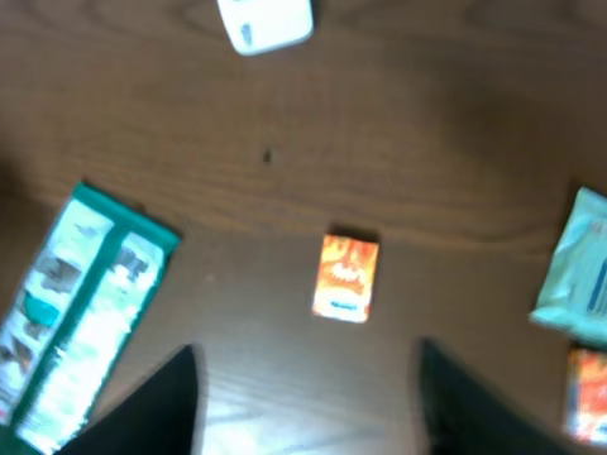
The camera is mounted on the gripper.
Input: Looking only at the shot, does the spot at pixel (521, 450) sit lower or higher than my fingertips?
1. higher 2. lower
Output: 2
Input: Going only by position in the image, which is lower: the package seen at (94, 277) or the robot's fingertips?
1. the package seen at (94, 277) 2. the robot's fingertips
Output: 2
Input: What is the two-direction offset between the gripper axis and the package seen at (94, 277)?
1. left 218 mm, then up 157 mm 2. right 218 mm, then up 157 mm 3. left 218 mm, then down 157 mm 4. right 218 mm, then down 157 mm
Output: 3
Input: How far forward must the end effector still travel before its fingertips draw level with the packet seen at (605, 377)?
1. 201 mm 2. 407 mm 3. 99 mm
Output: 1
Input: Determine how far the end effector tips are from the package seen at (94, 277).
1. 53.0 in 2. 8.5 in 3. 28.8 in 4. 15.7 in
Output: 4
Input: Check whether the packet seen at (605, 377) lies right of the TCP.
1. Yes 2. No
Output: 1
